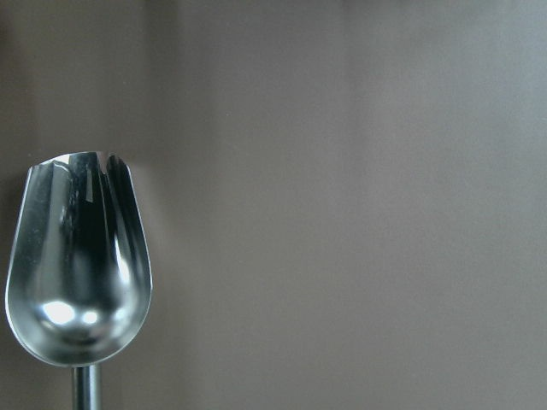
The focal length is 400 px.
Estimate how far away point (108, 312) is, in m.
0.288
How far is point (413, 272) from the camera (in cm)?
32.3
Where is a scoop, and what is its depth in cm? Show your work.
Pixel: (77, 265)
Endpoints: (67, 366), (99, 153)
Size in the image = √((99 − 67)² + (366 − 153)²) = 215 px
Actual size ≈ 14.9 cm
Distance from the camera = focal length × actual size ÷ size in the image = 400 × 14.9 ÷ 215 = 27.7 cm
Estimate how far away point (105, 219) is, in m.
0.288
